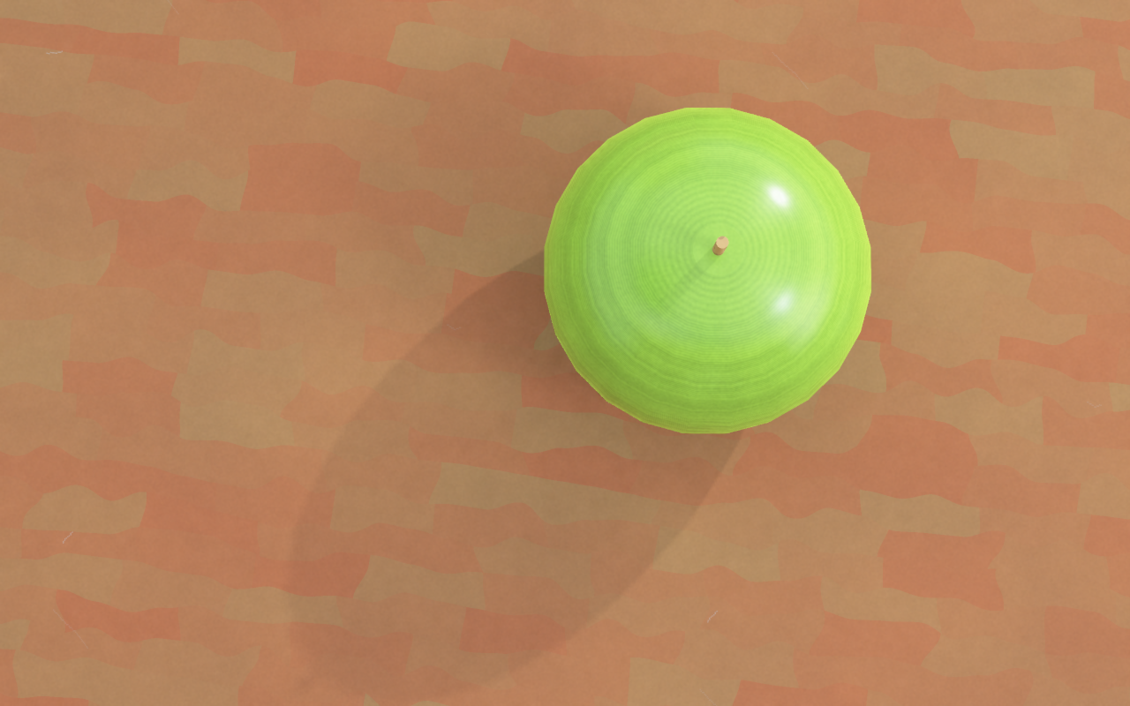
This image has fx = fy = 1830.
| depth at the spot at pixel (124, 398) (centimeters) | 44.1 |
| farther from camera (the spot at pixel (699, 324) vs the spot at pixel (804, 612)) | spot at pixel (804, 612) |
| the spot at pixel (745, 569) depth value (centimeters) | 43.7 |
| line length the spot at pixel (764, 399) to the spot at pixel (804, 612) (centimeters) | 7.2 |
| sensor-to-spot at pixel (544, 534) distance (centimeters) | 43.8 |
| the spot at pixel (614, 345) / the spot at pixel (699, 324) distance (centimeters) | 2.0 |
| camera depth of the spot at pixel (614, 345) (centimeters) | 38.6 |
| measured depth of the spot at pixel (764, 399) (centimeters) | 39.0 |
